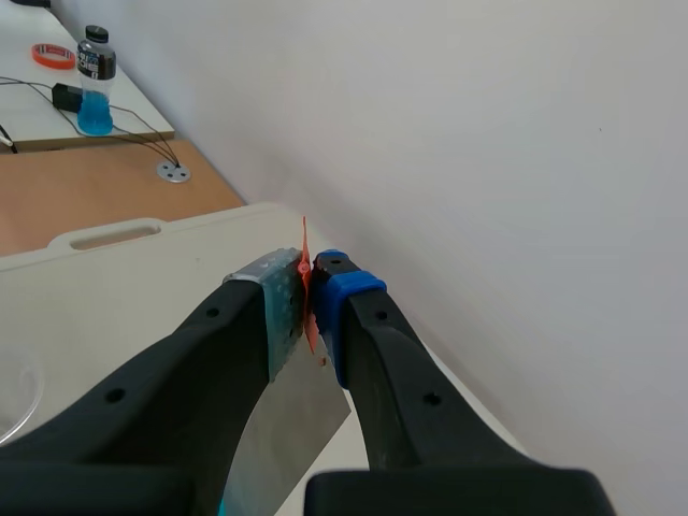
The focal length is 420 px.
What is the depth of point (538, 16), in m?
0.50
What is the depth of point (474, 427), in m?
0.06
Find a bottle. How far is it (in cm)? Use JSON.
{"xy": [97, 56], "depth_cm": 80.9}
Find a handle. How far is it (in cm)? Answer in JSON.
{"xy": [87, 239], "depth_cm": 49.0}
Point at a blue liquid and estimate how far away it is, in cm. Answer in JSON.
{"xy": [94, 117], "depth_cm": 90.4}
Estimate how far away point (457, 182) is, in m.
0.63
